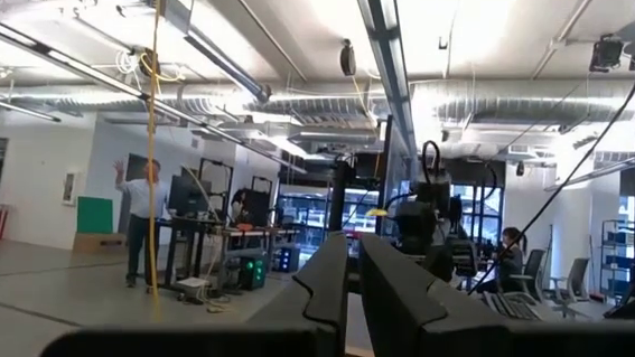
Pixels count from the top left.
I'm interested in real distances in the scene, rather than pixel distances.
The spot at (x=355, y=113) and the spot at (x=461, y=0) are 1.92 m apart.
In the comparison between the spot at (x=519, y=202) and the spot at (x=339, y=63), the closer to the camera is the spot at (x=339, y=63).
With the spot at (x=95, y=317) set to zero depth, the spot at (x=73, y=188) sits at 2.81 m.
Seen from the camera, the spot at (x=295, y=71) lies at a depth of 4.34 m.
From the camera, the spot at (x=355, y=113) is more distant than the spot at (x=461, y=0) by 1.71 m.
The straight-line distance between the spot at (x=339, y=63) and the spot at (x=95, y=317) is 3.47 m.
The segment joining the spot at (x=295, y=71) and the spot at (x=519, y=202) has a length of 3.54 m.
